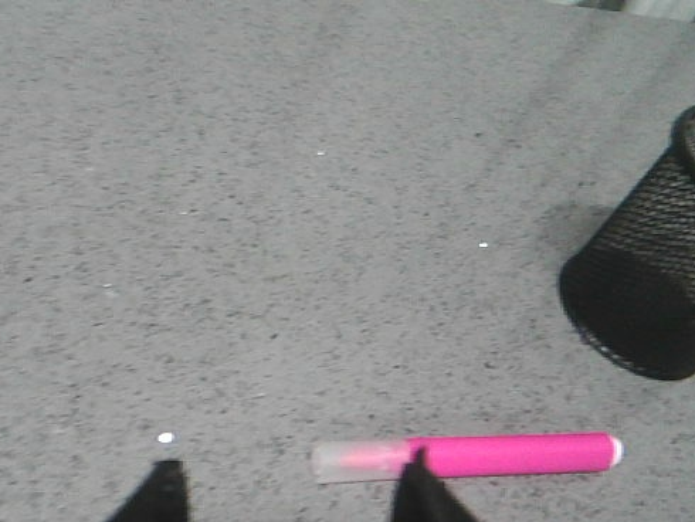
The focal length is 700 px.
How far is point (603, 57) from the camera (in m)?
0.529
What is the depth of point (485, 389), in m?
0.308
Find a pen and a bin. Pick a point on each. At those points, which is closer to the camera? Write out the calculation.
Pen: at (467, 457), depth: about 26.9 cm
Bin: at (668, 256), depth: about 29.6 cm
Comparison: 26.9 < 29.6
Answer: pen
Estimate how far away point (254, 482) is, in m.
0.254
